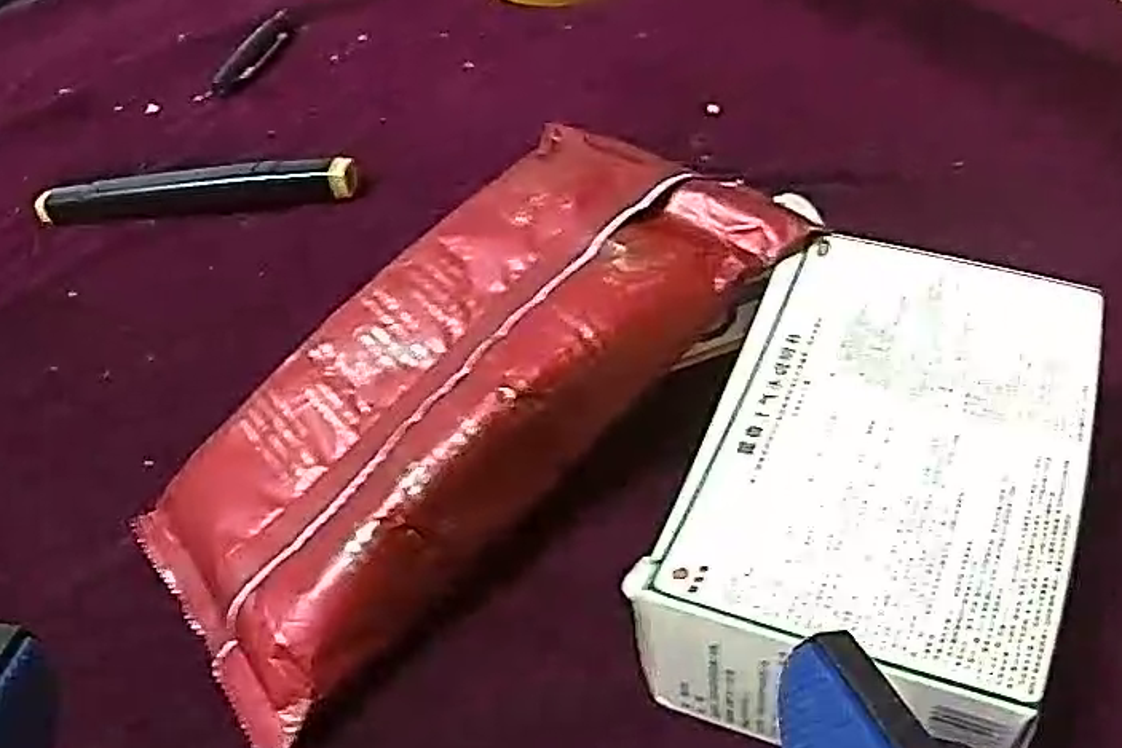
The red package appears at a camera distance of 21 cm.
Relative to the camera, the white box seen at [888, 484] sits at a depth of 16 cm.
In the real world, the longest dimension of the red package is about 16 cm.
